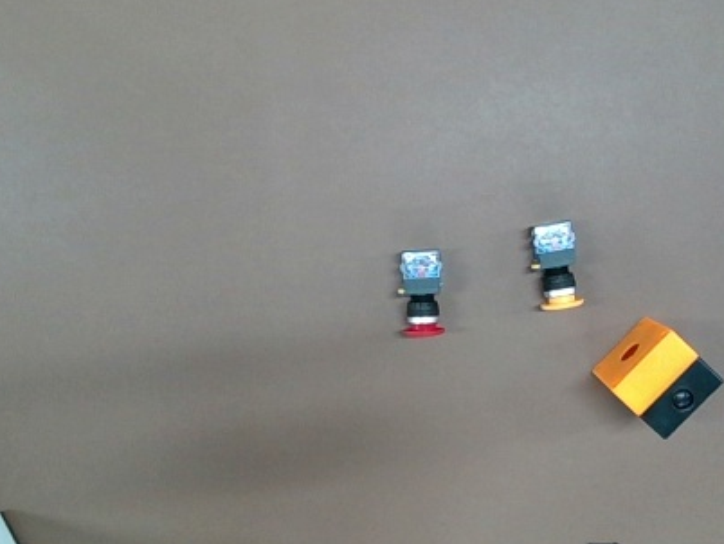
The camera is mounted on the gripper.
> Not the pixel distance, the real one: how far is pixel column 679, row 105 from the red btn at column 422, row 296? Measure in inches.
approximately 11.3 in
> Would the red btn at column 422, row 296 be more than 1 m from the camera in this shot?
no
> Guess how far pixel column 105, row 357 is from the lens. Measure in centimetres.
approximately 67.8 cm
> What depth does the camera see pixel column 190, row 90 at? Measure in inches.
approximately 25.5 in
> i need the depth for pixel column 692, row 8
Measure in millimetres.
approximately 598 mm
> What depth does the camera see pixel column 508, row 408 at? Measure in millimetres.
approximately 647 mm
